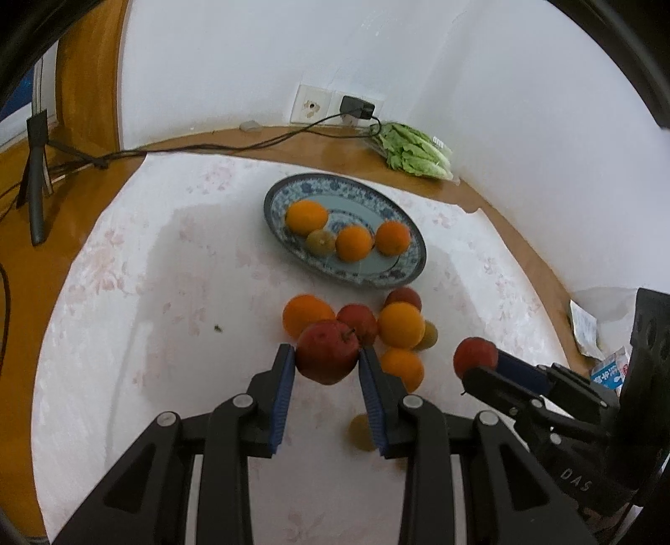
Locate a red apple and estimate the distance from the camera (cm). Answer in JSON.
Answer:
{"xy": [329, 352], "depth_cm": 11.1}

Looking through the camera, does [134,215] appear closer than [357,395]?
No

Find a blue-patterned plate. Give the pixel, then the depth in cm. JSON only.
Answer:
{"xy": [360, 275], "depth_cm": 22.7}

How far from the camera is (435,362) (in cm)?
19.9

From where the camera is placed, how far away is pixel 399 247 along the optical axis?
9.36 inches

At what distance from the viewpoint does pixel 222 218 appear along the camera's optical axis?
8.90 inches

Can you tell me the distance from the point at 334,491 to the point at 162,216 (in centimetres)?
26.4

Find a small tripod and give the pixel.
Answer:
(36,168)

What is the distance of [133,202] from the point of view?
0.671ft

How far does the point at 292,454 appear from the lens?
0.416 ft

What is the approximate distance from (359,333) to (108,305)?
0.605 ft

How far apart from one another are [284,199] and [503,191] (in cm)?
60.5

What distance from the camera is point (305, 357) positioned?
0.372 feet

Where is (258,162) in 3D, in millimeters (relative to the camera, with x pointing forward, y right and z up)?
(314, -90, 168)

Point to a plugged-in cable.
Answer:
(210, 147)

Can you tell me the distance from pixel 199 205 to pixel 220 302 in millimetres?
119

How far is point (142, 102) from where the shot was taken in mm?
230

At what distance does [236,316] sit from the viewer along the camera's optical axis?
0.562 feet

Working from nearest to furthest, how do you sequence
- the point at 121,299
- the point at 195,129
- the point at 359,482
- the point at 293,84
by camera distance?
the point at 359,482, the point at 121,299, the point at 195,129, the point at 293,84

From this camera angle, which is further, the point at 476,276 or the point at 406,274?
the point at 476,276

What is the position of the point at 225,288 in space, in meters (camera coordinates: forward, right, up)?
(0.182, -0.074, -0.002)

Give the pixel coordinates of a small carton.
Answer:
[609,369]
